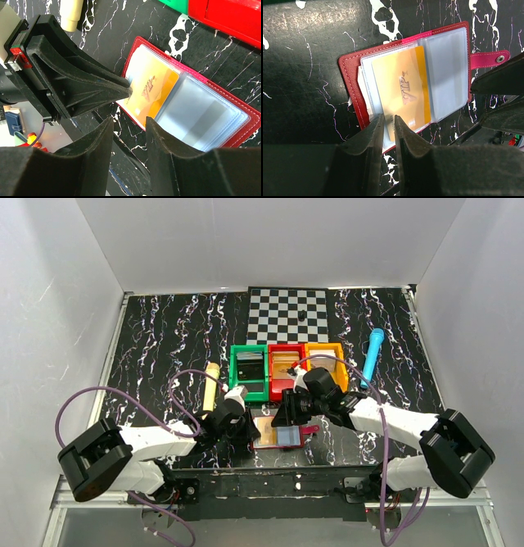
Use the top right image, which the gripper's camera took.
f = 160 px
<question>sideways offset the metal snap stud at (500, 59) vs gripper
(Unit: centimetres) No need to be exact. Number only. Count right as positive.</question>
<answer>15</answer>
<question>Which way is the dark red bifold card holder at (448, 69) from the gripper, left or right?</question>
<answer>right</answer>
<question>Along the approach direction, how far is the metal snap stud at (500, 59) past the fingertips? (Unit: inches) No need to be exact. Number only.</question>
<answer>4</answer>
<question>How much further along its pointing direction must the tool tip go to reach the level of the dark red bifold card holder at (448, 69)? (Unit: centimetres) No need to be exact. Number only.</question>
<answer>6</answer>
